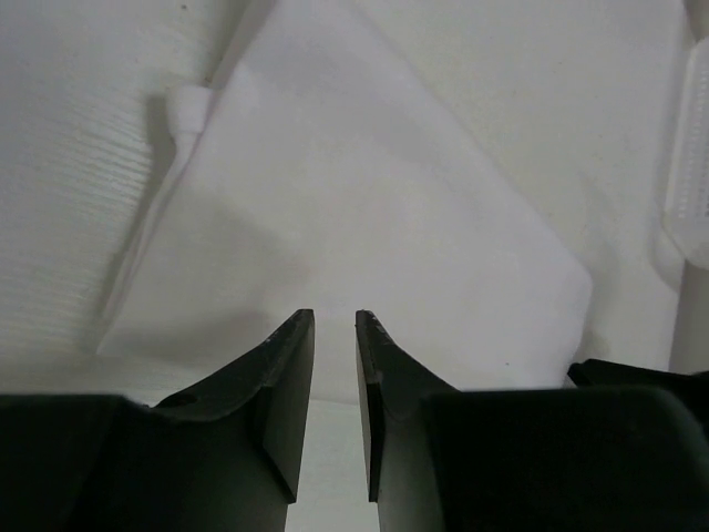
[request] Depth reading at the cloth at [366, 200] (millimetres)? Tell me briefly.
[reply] Along the camera's viewing axis, the cloth at [366, 200] is 212 mm out.
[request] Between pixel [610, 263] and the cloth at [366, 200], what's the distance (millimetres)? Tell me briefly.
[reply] The distance of pixel [610, 263] from the cloth at [366, 200] is about 358 mm.
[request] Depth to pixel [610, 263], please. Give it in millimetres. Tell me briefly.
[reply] The depth of pixel [610, 263] is 449 mm.
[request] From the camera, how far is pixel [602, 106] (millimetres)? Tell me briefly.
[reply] Pixel [602, 106] sits 399 mm from the camera.
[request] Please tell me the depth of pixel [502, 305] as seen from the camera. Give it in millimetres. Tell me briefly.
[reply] The depth of pixel [502, 305] is 307 mm.
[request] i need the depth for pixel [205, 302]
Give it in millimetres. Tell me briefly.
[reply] Pixel [205, 302] sits 163 mm from the camera.
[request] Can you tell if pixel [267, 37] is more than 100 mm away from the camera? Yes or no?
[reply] yes
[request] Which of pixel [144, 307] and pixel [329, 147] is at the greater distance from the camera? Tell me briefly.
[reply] Between pixel [144, 307] and pixel [329, 147], the more distant from the lens is pixel [329, 147].
